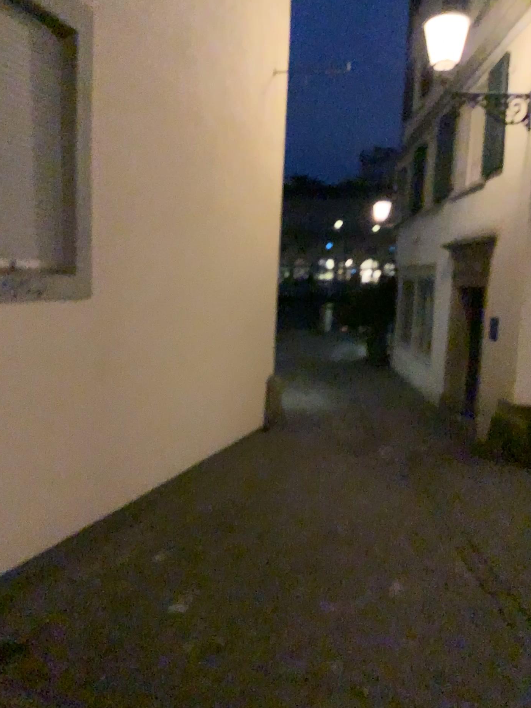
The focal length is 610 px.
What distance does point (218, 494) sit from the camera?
4828 millimetres

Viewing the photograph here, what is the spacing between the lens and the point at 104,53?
3470mm

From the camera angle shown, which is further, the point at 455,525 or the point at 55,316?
the point at 455,525

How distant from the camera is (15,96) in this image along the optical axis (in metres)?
2.91

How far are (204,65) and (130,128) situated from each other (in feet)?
4.87

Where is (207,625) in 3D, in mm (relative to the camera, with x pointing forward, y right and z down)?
(2785, -263, 1224)

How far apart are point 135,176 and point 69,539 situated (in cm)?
229

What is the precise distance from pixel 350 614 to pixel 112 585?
120 centimetres

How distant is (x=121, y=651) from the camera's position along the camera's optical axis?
8.31 ft

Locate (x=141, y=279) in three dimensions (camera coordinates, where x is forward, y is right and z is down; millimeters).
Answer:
(4164, -845, -507)

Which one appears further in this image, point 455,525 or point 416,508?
point 416,508

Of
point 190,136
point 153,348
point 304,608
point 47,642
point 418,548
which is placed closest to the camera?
point 47,642

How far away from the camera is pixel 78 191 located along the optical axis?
337 cm

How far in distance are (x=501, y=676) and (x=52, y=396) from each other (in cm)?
247

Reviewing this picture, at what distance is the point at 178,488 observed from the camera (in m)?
4.85

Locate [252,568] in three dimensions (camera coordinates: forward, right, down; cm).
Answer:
(348, -7, 121)

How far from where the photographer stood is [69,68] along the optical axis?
3229mm

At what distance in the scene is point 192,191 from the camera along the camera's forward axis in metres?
4.92

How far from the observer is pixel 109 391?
3.87 m

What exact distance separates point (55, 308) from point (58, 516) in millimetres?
1156

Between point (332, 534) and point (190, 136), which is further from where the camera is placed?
point (190, 136)

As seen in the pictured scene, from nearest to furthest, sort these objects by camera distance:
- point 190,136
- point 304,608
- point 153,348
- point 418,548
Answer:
1. point 304,608
2. point 418,548
3. point 153,348
4. point 190,136

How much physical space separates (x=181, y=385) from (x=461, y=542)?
7.88 feet
